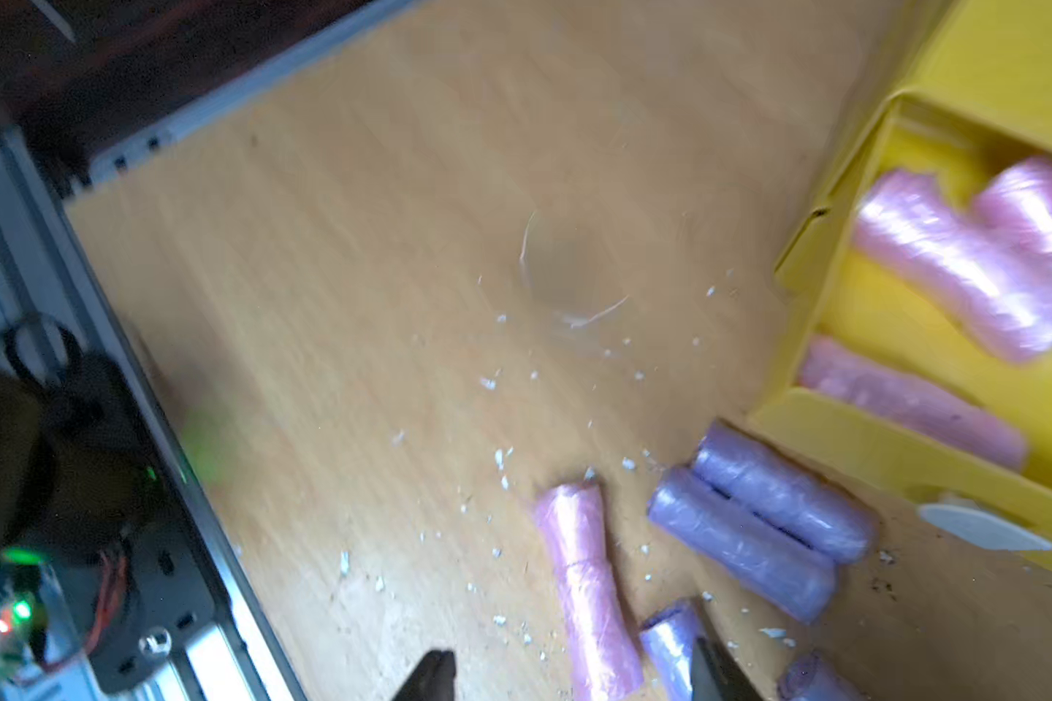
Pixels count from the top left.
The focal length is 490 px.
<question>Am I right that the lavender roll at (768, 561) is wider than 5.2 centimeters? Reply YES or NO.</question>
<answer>NO</answer>
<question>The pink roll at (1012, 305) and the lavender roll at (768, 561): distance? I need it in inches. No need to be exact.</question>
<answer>6</answer>
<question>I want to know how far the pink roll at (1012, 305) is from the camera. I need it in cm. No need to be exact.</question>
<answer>22</answer>
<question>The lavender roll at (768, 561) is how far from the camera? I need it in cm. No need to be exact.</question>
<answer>27</answer>
